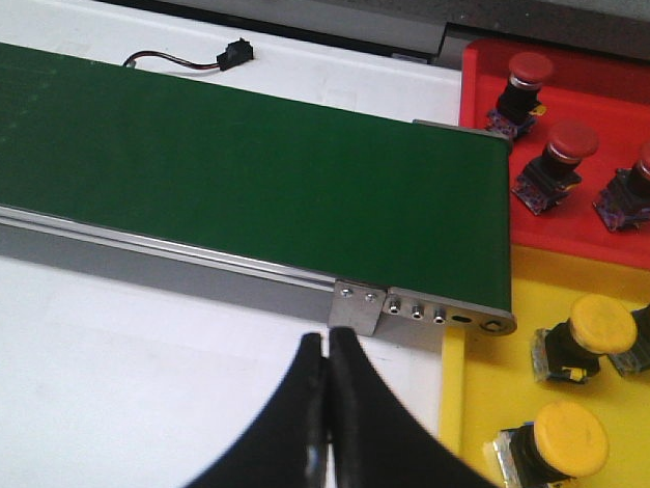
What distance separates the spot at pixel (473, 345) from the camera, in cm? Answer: Around 36.9 cm
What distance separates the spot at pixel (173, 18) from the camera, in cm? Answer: Around 56.4 cm
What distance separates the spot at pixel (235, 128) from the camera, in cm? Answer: Around 38.1 cm
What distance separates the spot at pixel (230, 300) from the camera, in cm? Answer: Around 38.3 cm
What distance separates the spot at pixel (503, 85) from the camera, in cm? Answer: Around 53.2 cm
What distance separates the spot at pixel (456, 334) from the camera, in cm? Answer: Around 34.3 cm
